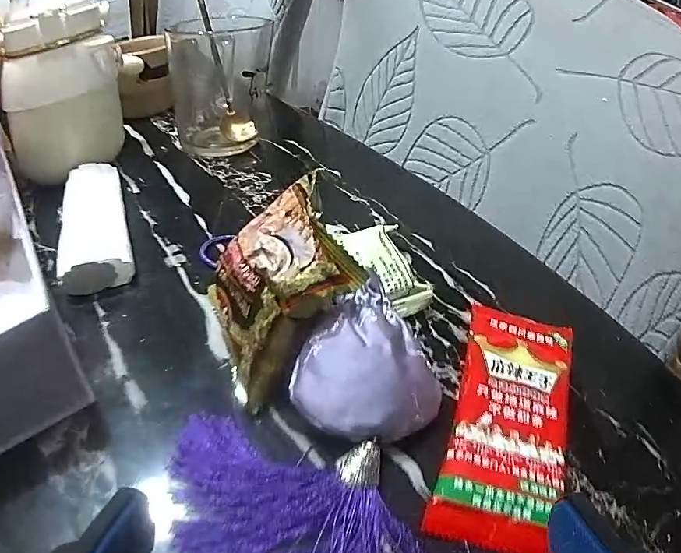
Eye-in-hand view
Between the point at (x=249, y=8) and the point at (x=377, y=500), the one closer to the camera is the point at (x=377, y=500).
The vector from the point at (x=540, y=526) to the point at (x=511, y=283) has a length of 6.3 inches.
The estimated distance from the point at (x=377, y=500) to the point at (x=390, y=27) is 16.3 inches.
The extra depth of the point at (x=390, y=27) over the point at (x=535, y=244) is 2.3 inches.
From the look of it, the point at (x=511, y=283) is 11.2 inches from the camera.
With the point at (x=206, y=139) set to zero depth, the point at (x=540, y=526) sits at -8.4 inches.
